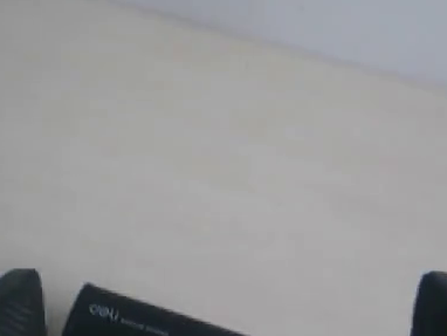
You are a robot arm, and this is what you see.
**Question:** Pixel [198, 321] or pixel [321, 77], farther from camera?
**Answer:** Pixel [321, 77].

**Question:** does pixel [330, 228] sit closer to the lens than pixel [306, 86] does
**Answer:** Yes.

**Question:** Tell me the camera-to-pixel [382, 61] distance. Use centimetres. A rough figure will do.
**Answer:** 48 cm.

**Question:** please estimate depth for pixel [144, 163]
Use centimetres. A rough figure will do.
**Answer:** 42 cm.

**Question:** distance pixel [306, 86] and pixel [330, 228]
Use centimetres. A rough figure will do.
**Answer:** 14 cm.

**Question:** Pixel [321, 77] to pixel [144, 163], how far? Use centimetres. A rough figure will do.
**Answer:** 17 cm.

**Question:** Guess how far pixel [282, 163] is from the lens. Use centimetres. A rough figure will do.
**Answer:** 43 cm.

